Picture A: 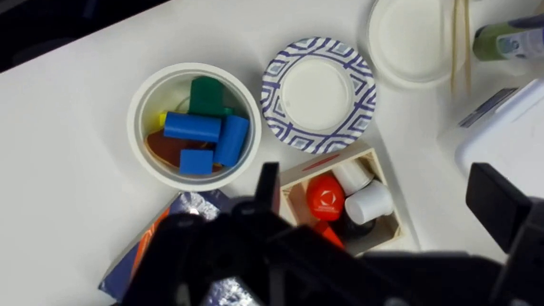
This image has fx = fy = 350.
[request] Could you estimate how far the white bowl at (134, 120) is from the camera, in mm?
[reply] 404
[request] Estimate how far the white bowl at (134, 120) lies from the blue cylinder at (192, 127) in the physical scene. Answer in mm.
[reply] 67
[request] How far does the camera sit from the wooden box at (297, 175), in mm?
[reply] 461
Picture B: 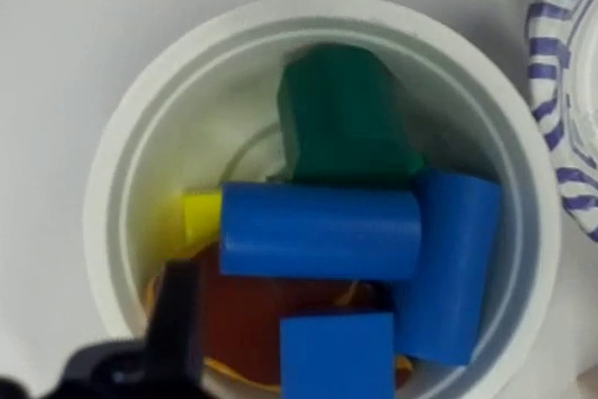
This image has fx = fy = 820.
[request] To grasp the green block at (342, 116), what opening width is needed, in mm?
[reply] 43
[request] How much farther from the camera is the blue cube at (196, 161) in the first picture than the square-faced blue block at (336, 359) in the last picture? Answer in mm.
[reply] 147
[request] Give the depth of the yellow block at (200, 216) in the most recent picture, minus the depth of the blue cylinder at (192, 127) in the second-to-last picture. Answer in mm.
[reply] -114
